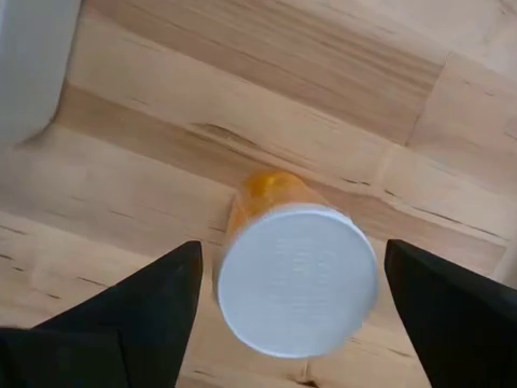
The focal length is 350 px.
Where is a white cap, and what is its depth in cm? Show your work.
Position in the image: (297, 277)
Edges: (228, 325), (367, 240)
Span in the image = √((367 - 228)² + (325 - 240)²) = 163 px
True span ≈ 4.3 cm
Distance from the camera = focal length · true span / span in the image = 350 · 4.3 / 163 = 9.2 cm
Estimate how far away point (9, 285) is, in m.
0.156
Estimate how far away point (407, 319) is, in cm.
9.2
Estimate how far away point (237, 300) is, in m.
0.092
